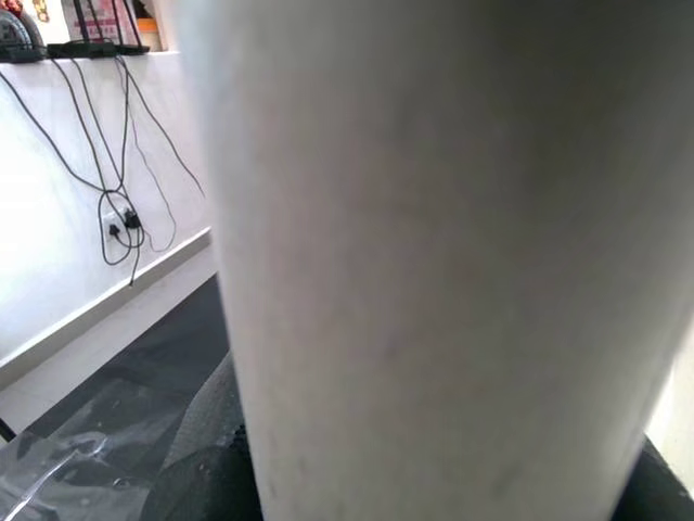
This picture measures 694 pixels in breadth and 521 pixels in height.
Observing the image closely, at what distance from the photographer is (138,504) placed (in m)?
0.18

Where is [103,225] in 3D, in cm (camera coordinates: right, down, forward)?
(-72.0, -8.7, 128.6)

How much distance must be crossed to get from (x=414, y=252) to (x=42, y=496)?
0.22 metres

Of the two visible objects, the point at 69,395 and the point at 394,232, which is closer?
the point at 394,232

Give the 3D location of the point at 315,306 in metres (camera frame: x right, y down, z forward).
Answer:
(-0.004, 0.006, 0.053)

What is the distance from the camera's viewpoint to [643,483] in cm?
6.2

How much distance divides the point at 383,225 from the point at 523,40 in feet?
0.07

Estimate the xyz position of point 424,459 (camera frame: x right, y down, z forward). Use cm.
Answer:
(1.0, 2.6, 5.6)

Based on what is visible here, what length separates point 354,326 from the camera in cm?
5.2

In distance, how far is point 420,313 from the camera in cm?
5.0

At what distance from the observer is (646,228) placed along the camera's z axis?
48 millimetres

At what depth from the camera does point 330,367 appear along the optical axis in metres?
0.06

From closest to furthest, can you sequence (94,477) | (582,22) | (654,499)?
(582,22)
(654,499)
(94,477)

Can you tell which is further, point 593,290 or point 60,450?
point 60,450

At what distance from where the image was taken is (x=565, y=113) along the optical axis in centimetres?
4.2

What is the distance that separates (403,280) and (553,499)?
39 mm

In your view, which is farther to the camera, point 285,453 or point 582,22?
point 285,453

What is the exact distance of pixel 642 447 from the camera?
0.210 feet

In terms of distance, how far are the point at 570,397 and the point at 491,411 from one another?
0.033 ft

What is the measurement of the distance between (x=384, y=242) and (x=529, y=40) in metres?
0.02

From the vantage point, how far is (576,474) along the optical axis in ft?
0.19

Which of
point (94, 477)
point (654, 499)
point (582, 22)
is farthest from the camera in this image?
point (94, 477)

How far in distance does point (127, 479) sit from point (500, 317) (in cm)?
20.2
